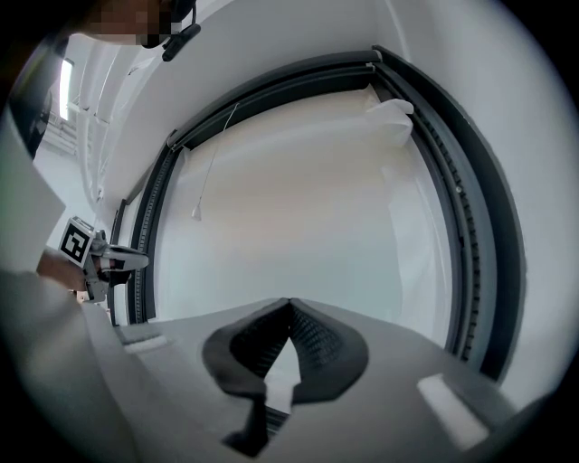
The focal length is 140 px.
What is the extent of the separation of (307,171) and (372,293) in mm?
243

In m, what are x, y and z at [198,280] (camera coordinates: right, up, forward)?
(-0.233, -0.128, 0.298)

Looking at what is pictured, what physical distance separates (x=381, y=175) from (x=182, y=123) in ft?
2.755

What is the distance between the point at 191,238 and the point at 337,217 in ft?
1.278

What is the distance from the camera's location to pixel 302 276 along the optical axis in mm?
215

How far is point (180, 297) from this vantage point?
0.314m

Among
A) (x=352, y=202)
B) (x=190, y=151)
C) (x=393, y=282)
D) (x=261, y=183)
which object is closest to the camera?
(x=393, y=282)

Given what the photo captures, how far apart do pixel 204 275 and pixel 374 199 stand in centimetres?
39.3

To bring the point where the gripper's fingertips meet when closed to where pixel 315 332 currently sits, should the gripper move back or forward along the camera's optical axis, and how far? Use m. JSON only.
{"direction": "back", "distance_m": 0.040}

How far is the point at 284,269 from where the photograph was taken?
0.228 metres

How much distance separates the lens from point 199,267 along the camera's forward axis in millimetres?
306

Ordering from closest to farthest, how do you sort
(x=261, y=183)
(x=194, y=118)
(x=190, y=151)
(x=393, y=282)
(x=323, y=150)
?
(x=393, y=282) → (x=323, y=150) → (x=261, y=183) → (x=194, y=118) → (x=190, y=151)

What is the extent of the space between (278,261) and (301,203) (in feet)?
0.369

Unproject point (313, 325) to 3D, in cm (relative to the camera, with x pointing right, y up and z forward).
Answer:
(1.4, -5.6, 6.9)

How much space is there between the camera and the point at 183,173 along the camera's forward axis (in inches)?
18.79

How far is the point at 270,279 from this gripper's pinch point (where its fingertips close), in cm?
13.3

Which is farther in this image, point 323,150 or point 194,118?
point 194,118

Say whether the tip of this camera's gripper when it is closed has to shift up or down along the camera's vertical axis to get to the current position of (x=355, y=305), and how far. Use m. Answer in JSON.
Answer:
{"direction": "down", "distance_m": 0.058}

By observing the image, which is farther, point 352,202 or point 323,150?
point 323,150

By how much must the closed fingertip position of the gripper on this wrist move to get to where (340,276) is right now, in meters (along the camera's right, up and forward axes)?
(0.083, -0.016, 0.088)

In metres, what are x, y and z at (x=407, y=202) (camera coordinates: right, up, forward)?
(0.186, 0.045, 0.174)

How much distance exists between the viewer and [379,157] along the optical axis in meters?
0.210

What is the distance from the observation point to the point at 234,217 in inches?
11.69

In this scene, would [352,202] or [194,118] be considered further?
[194,118]

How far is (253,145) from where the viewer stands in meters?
0.341

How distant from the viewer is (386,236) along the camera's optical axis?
182 millimetres

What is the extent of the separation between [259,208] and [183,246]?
0.949 ft
